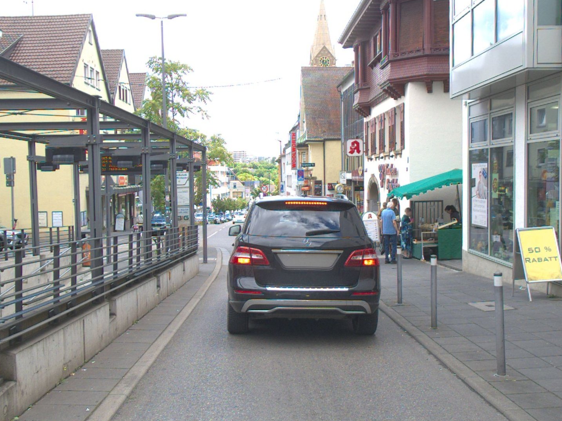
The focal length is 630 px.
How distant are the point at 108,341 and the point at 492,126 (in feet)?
31.8

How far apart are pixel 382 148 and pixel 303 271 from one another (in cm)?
1916

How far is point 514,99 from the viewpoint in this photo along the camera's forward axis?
12394 millimetres

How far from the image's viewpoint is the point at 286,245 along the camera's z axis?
735 cm

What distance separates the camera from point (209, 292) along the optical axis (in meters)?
12.4

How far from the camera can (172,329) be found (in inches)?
328

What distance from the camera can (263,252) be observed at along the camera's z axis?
7391 mm

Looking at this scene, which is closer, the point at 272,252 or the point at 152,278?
the point at 272,252

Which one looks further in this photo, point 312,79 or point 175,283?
point 312,79

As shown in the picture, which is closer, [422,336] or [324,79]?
[422,336]

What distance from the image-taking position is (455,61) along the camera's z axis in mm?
14008

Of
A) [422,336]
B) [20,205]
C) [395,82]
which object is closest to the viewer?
[422,336]

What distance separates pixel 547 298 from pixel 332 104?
1966 inches

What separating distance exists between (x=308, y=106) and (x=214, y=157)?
3607 cm

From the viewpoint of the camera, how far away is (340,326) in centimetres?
790

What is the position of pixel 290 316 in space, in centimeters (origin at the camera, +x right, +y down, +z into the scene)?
(12, 121, 757)

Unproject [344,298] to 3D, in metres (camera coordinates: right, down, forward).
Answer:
(0.74, 0.97, 7.32)

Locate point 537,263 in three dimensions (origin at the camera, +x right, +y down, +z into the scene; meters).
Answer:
(4.21, 0.82, 10.41)

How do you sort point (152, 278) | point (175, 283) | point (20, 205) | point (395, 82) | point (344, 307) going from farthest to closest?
point (20, 205) > point (395, 82) > point (175, 283) > point (152, 278) > point (344, 307)

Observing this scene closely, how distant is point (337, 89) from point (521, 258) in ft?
148

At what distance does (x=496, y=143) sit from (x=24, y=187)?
31.5m

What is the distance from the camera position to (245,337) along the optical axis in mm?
7516

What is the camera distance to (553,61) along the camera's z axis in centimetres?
1016
